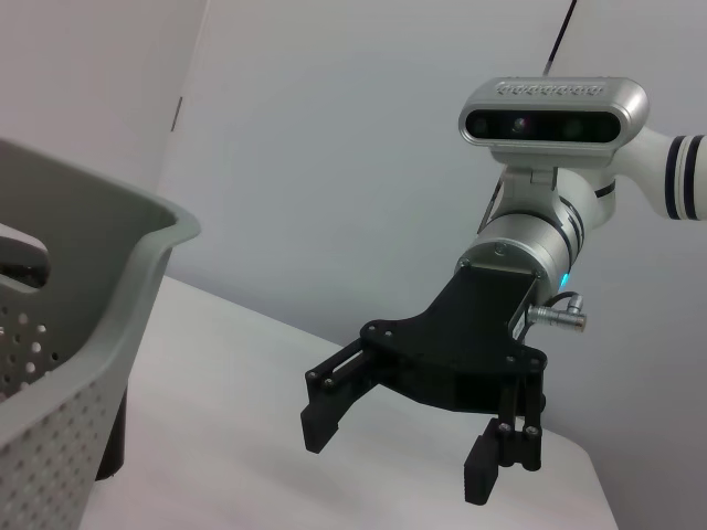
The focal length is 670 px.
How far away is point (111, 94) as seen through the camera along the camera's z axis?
666mm

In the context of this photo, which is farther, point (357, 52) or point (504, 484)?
point (357, 52)

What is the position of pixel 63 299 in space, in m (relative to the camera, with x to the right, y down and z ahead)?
(-0.126, 0.014, 0.304)

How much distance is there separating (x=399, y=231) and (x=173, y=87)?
30.8 cm

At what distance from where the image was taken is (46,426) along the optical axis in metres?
0.199

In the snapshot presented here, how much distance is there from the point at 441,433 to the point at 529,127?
36.7cm

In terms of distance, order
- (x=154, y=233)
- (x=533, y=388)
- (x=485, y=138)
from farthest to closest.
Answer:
(x=485, y=138) > (x=533, y=388) > (x=154, y=233)

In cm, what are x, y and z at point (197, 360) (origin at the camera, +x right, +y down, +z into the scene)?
(-13.3, 8.2, 60.5)

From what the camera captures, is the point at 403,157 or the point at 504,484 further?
the point at 403,157

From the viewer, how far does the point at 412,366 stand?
310mm

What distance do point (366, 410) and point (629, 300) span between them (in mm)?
324

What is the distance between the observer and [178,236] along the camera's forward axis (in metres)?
0.241

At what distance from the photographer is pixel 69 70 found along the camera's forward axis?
0.591 metres

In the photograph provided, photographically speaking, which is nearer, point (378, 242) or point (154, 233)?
point (154, 233)

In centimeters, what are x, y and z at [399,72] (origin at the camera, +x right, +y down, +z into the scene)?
(6.0, -22.3, 76.3)

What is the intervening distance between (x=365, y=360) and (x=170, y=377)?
28.4 centimetres

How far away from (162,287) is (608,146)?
53.9 cm

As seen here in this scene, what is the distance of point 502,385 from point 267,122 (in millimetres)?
571

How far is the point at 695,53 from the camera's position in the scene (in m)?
0.706

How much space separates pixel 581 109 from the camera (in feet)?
1.108

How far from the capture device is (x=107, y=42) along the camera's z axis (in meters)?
0.631

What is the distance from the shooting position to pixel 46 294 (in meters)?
0.304

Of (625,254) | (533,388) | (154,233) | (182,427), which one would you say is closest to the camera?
(154,233)
